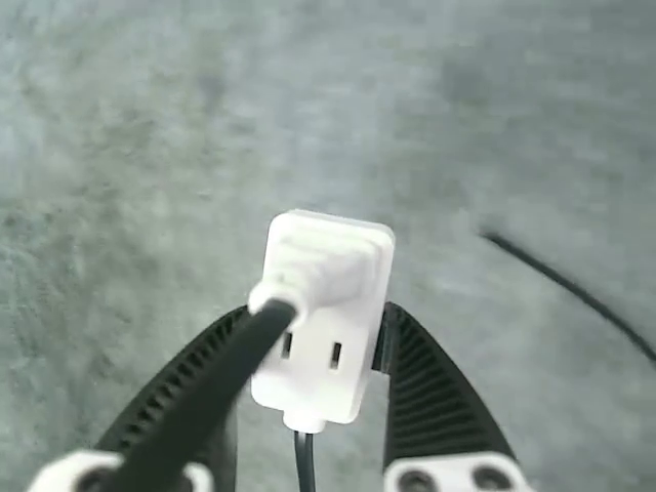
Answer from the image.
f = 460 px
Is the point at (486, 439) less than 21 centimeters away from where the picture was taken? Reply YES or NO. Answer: YES
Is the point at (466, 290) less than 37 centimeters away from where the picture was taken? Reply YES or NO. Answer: YES
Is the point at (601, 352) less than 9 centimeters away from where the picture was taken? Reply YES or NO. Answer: NO
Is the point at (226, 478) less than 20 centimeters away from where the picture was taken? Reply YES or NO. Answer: YES
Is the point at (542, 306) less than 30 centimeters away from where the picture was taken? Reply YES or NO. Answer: YES
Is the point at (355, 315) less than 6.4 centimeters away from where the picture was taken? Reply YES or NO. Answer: NO
